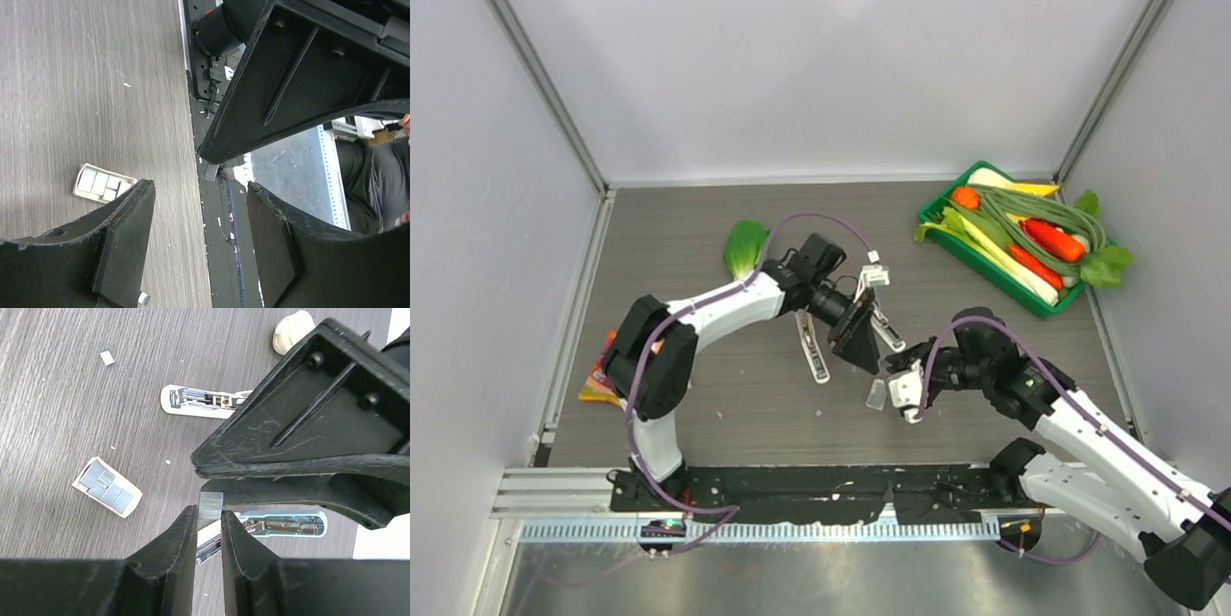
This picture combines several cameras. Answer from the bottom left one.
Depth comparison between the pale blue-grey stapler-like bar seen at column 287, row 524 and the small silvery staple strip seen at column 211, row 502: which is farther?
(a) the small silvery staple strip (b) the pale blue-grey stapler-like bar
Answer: b
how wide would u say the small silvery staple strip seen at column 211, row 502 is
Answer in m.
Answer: 0.012 m
